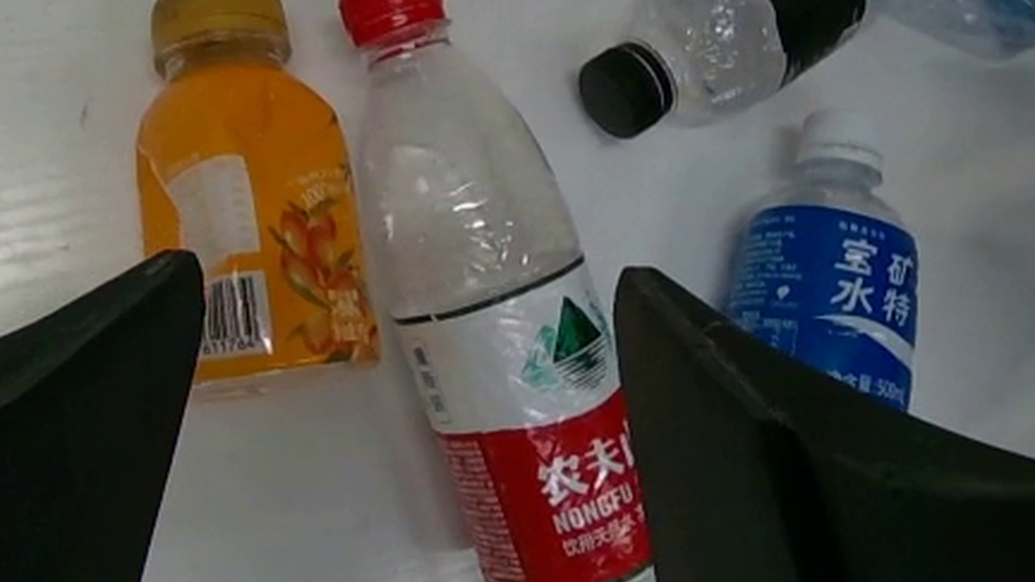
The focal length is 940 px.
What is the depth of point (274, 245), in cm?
23.4
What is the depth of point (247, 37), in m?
0.268
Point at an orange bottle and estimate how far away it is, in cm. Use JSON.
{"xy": [240, 149], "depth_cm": 24.2}
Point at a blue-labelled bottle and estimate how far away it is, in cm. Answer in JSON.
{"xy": [827, 271], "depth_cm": 32.5}
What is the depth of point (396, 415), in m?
0.309
